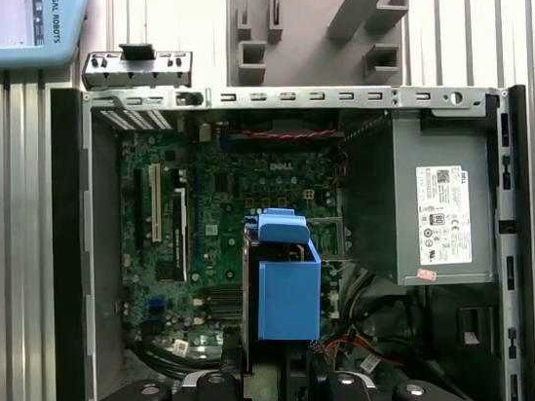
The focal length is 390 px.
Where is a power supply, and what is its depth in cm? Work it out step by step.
Pixel: (438, 206)
Opposite edges: (420, 112), (420, 282)
Size in the image = 282 - 112 = 170 px
Actual size ≈ 13.5 cm
Distance from the camera = focal length × actual size / size in the image = 390 × 13.5 / 170 = 31.0 cm
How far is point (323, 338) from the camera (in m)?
0.433
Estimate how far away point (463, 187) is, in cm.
30.6
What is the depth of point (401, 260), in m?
0.302
